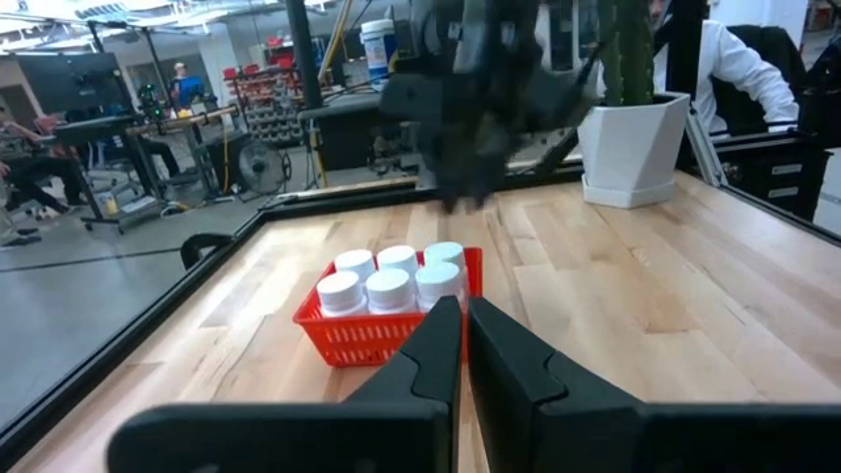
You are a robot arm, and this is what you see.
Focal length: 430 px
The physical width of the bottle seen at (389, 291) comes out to 3.4 cm.
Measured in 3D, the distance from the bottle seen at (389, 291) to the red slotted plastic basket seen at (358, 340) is 4.9 cm.
